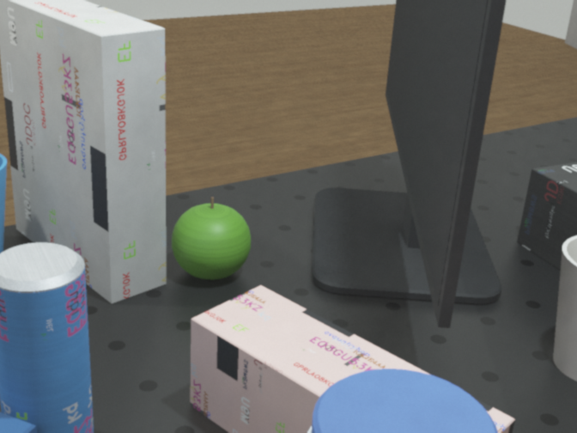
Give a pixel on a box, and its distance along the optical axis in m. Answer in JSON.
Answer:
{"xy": [88, 137], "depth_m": 0.624}

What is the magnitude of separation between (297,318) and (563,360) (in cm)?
22.3

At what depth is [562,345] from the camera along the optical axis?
60.8 centimetres

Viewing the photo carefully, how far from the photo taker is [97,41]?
0.578 metres

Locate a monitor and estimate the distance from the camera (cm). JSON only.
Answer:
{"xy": [434, 168], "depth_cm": 58.2}

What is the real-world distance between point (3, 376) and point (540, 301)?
46.1cm

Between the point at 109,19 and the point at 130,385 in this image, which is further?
the point at 109,19

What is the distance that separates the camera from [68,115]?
0.639 metres

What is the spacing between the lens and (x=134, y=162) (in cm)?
63.1

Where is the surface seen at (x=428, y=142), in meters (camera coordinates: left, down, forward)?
(-0.109, -0.057, 0.620)

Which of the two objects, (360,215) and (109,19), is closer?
(109,19)

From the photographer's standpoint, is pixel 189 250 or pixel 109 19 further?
pixel 189 250

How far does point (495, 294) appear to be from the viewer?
2.304 ft

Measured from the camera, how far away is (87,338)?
18.67 inches

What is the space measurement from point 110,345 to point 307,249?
0.768 ft

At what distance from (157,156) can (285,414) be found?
0.830ft

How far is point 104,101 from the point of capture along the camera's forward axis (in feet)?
1.945

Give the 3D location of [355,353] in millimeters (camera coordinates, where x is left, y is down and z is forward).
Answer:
(-41, 85, 498)

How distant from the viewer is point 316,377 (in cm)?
47.3
